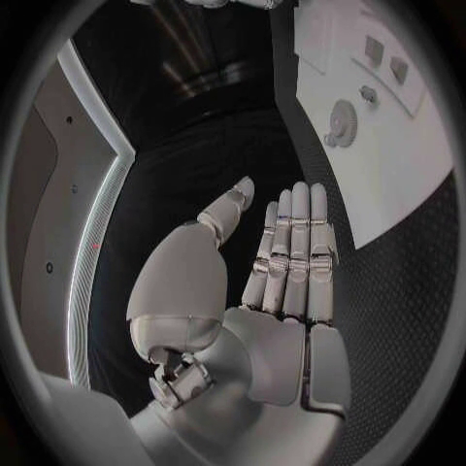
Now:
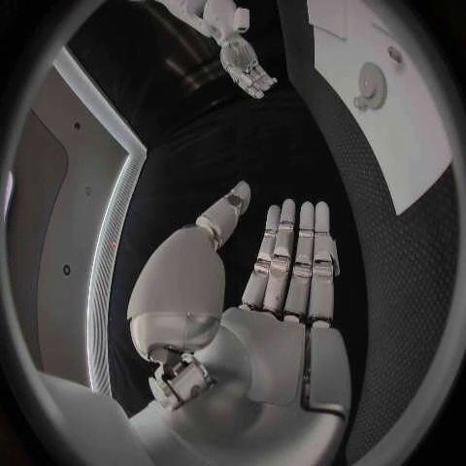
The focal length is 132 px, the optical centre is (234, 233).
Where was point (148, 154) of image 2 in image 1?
[136, 158]
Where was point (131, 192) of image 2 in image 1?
[117, 195]
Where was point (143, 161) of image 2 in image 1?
[130, 164]
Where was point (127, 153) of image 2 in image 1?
[116, 154]
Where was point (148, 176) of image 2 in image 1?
[134, 180]
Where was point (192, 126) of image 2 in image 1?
[183, 135]
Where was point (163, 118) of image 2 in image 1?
[154, 123]
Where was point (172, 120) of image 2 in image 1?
[163, 126]
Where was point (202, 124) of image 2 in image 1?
[192, 135]
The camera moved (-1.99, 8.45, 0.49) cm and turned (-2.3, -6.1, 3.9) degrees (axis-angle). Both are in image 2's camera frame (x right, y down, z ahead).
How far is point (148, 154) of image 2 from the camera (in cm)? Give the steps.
Same point in image 1: (136, 158)
Lens distortion: too large to triangulate
Depth: about 157.1 cm
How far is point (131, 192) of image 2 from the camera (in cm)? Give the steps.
Same point in image 1: (117, 195)
Lens distortion: too large to triangulate
Depth: about 135.2 cm
